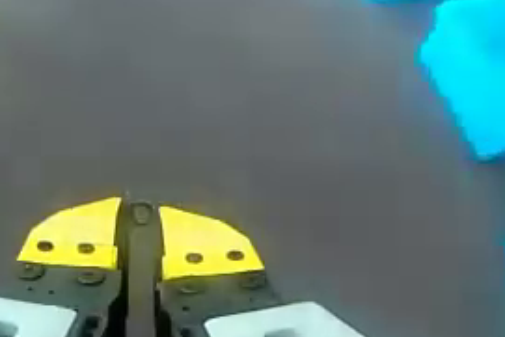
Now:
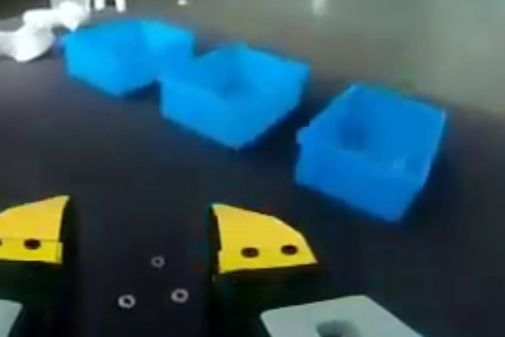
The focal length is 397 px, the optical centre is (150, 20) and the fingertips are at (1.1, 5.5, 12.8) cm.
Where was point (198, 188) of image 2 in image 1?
[420, 187]
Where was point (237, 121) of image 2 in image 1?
[491, 110]
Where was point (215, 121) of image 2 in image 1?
[468, 97]
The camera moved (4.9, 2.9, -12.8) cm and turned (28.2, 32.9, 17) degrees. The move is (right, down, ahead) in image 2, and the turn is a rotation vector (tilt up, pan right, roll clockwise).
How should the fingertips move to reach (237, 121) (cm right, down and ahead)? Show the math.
Same point in image 1: (491, 110)
Lens distortion: too large to triangulate
Estimated depth ≈ 36.9 cm
Right of the camera ≈ 8.5 cm
Down from the camera ≈ 9.8 cm
Offset = (right, down, depth) − fingertips = (8.5, 9.8, 36.9) − (1.1, 5.5, 12.8) = (7.4, 4.3, 24.1) cm
Between the fingers? no
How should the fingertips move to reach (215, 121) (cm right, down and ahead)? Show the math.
Same point in image 1: (468, 97)
Lens distortion: too large to triangulate
Estimated depth ≈ 38.8 cm
Right of the camera ≈ 6.6 cm
Down from the camera ≈ 10.2 cm
Offset = (right, down, depth) − fingertips = (6.6, 10.2, 38.8) − (1.1, 5.5, 12.8) = (5.5, 4.7, 26.0) cm
Between the fingers? no
